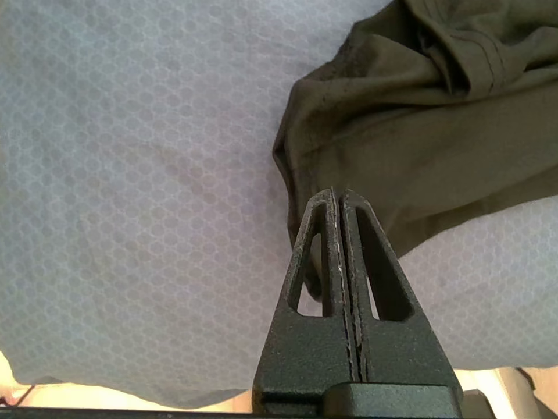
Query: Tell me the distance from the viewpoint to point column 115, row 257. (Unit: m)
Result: Looks like 0.202 meters.
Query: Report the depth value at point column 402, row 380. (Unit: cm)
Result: It's 6.9 centimeters away.
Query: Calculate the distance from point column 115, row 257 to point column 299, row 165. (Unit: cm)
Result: Somewhere around 11.3 centimeters.
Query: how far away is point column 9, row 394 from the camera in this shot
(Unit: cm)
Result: Its depth is about 69.6 centimeters.
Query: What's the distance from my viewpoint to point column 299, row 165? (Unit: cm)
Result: 15.6 centimeters.
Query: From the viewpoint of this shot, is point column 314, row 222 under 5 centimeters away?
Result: no
